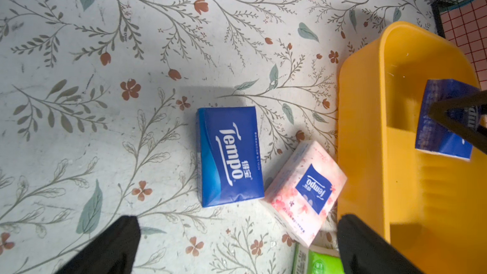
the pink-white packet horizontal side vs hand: right
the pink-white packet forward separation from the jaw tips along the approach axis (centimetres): 7.4
